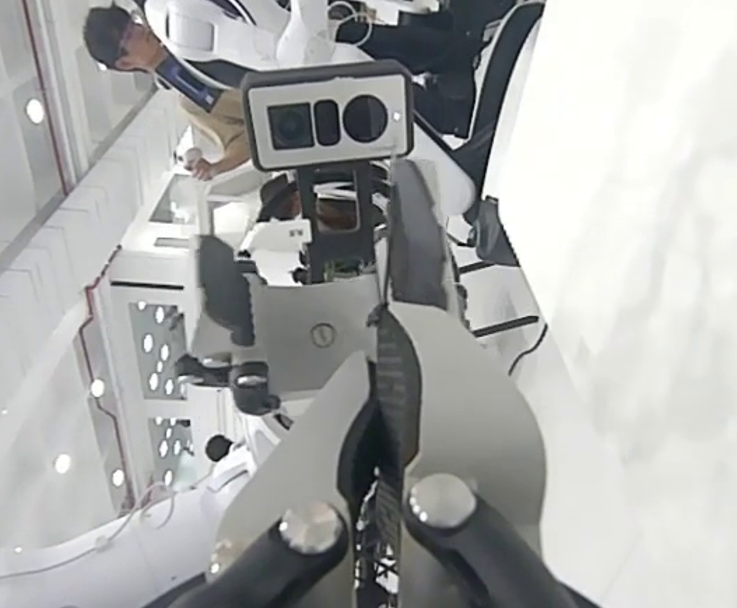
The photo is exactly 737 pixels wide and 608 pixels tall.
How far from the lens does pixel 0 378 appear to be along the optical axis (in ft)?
15.825

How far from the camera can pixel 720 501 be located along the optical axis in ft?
0.749

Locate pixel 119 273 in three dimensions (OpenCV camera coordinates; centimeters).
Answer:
(-226.1, -25.1, 595.1)

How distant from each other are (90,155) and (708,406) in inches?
252.39

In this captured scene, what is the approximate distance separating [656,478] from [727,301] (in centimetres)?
8.6

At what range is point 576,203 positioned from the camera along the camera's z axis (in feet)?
1.294

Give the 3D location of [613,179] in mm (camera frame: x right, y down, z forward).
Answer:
(138, -66, 351)

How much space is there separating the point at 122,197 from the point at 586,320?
6243 millimetres

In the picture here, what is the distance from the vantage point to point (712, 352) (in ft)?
0.806

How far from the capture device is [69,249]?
545.7 centimetres

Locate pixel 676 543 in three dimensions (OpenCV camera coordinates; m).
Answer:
(0.130, 0.101, 0.250)

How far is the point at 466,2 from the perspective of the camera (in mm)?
2339

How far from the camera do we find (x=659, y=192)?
11.88 inches

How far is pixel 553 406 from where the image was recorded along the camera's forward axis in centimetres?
226.2

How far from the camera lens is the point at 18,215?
5352 millimetres
